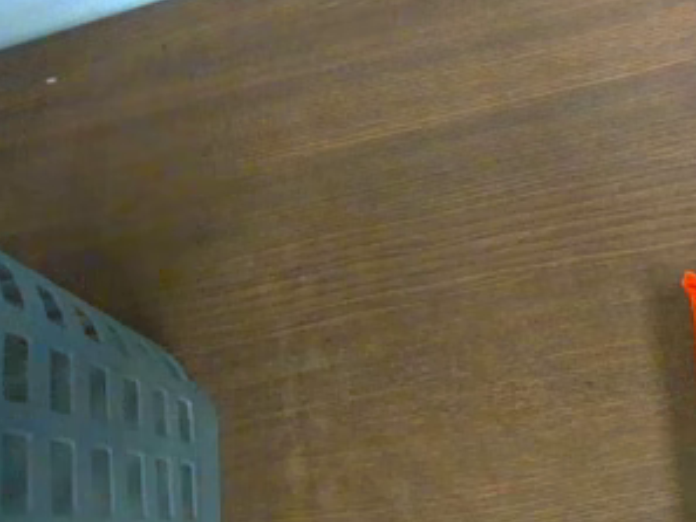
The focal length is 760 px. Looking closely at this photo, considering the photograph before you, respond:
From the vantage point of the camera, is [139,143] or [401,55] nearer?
[401,55]

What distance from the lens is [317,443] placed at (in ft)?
1.349

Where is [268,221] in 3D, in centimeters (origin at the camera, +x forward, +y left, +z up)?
(46.9, 4.4, 2.3)

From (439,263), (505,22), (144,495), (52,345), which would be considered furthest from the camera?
(505,22)

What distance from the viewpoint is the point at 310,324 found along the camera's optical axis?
0.436 metres

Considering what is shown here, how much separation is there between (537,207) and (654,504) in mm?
167

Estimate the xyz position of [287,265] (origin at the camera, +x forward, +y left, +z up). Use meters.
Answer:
(0.455, 0.033, -0.003)

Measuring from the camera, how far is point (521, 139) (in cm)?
42.4

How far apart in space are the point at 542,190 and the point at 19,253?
13.14 inches

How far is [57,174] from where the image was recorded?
21.35 inches

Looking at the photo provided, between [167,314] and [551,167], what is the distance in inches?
9.42

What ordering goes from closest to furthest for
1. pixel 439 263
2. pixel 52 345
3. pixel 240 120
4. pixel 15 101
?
pixel 52 345 → pixel 439 263 → pixel 240 120 → pixel 15 101

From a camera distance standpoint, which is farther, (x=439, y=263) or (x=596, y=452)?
(x=439, y=263)

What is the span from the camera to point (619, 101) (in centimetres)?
40.8

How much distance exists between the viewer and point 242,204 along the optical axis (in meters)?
0.480

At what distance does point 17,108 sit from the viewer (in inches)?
22.63

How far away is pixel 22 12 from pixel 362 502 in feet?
1.343

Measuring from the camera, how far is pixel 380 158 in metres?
0.455

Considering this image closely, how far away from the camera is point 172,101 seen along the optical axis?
52.7 centimetres

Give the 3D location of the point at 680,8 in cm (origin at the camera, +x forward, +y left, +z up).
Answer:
(41.3, -18.7, 14.4)

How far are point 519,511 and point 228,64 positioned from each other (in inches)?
13.18

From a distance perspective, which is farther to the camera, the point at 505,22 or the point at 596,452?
the point at 505,22

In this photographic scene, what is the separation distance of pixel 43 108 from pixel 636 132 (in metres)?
0.393
